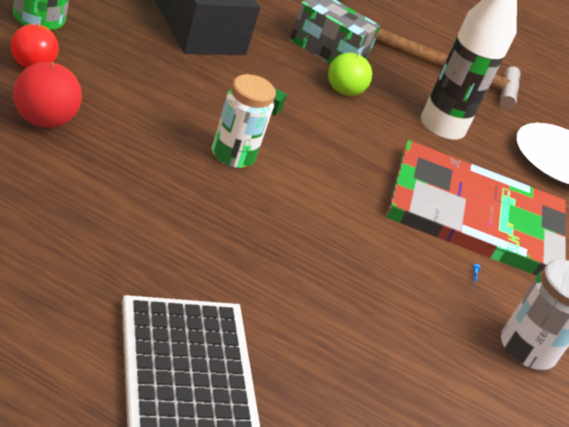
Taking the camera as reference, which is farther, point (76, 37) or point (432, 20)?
point (432, 20)

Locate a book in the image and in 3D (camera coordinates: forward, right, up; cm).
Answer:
[477,209], at (132.1, 26.7, 0.6)

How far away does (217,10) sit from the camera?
4.650ft

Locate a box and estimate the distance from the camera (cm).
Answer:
(332, 30), 152.0 cm

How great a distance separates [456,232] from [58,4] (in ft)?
2.12

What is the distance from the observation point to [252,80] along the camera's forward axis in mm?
1230

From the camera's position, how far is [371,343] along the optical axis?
109.8 centimetres

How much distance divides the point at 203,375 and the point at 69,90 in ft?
1.40

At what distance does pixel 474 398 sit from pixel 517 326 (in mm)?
109

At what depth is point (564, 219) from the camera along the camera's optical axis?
1363 mm

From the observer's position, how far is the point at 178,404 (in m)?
0.94

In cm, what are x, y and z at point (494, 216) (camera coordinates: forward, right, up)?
(131.9, 29.0, -0.4)

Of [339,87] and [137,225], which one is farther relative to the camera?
[339,87]

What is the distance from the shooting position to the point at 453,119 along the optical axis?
1.46m

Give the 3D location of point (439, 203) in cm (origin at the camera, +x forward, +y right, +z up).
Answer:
(130.6, 21.2, 1.4)

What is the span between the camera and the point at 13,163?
3.798 ft

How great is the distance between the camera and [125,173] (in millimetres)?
1202

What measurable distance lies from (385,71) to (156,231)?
23.93 inches

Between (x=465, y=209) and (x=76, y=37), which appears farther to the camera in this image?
(x=76, y=37)
